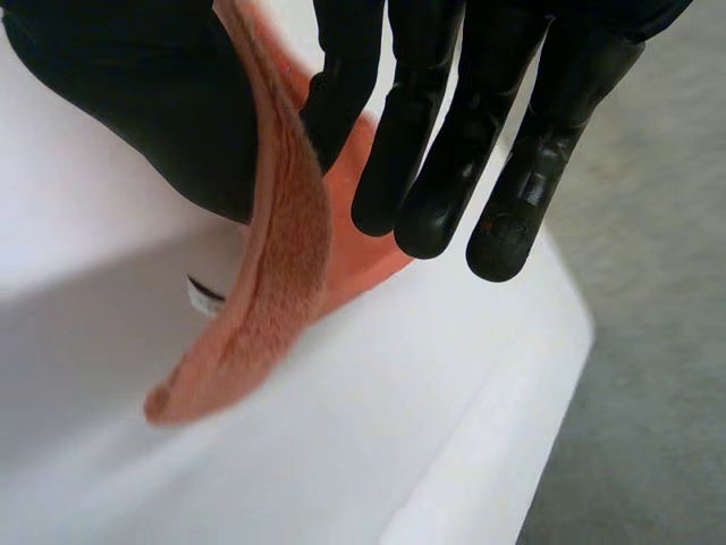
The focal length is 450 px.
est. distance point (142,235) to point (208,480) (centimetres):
15.1
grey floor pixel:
(648,340)
